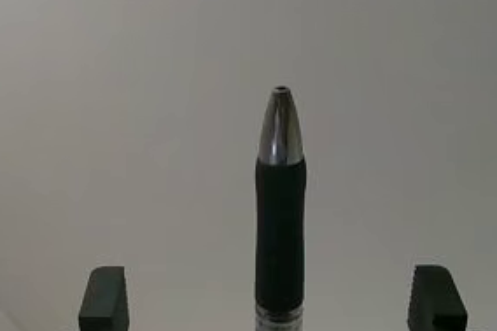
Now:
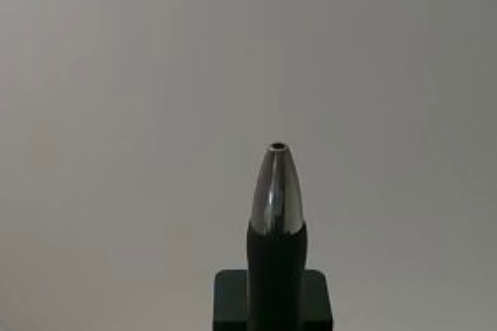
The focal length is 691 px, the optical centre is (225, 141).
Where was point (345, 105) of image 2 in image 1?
[362, 111]
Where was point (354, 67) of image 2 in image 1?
[373, 75]
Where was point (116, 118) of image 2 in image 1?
[139, 113]
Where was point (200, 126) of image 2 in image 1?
[221, 125]
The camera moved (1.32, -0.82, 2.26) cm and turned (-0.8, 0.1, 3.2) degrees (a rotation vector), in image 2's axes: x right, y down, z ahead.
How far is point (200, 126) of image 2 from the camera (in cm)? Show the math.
Same point in image 1: (221, 125)
Lens distortion: small
Without the rotation = (221, 125) rotated by (0.8, -0.1, -3.2) degrees = (219, 116)
Parallax in x = 219 − 200 = 19 px
Pixels from centre = 219 − 225 = -6 px
Depth = (focal length × move right − pixels from centre × move ahead) ÷ parallax = (691 × 1.32 − (-6) × 2.26) ÷ 19 = (912.12 − (-13.56)) ÷ 19 = 925.68 ÷ 19 = 48.7 cm
